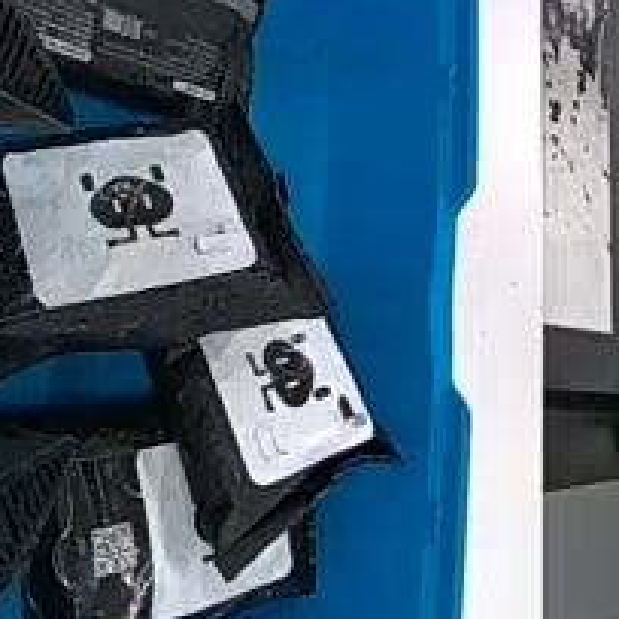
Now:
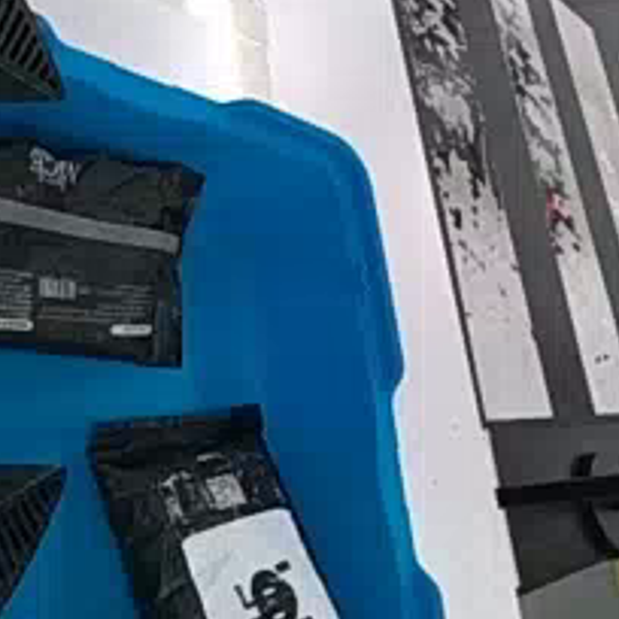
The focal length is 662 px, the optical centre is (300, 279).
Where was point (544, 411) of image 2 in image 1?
[603, 325]
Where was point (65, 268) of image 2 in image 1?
[132, 4]
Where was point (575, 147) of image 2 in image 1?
out of view
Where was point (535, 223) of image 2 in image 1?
out of view
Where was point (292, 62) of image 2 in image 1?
out of view
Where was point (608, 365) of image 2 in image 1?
out of view
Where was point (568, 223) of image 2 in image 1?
out of view
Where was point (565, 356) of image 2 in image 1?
out of view
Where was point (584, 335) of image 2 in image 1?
out of view
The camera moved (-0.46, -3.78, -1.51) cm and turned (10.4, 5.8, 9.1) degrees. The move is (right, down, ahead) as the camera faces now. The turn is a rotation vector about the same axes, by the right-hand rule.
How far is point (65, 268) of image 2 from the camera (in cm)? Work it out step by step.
Match in image 1: (132, 4)
Lens distortion: small
With the camera's turn undone = (132, 4) rotated by (-10.4, -5.8, -9.1) degrees = (38, 163)
Shift in y = 163 − 268 = -105 px
Pixels from centre = 163 − 279 = -116 px
Depth = (focal length × move down − pixels from centre × move ahead) / shift = (662 × (-3.78) − (-116) × (-1.51)) / (-105) = (-2502.36 − 175.16) / (-105) = -2677.52 / (-105) = 25.5 cm
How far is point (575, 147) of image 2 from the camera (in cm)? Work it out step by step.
Match in image 1: out of view, so can't triangulate
Depth ≈ 302.1 cm
